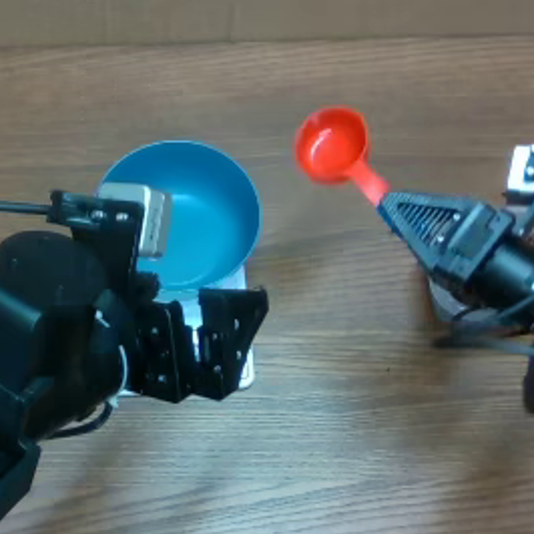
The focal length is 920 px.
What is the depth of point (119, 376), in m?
0.542
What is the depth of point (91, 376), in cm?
52.3
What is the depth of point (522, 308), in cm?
70.8
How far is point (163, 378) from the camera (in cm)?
55.8
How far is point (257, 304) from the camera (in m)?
0.593
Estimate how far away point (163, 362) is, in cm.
55.3
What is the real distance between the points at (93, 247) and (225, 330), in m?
0.109
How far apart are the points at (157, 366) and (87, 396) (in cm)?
5.4
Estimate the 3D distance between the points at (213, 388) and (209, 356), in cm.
2.1
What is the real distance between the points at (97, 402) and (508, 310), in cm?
36.6
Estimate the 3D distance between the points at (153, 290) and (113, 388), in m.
0.146
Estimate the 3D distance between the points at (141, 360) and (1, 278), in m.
0.141
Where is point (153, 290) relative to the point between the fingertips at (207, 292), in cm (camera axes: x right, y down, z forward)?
-3.8, -0.4, 2.9
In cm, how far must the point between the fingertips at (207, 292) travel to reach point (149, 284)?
4.8
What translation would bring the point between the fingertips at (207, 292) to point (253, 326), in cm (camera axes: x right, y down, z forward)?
2.7, 2.6, -4.9
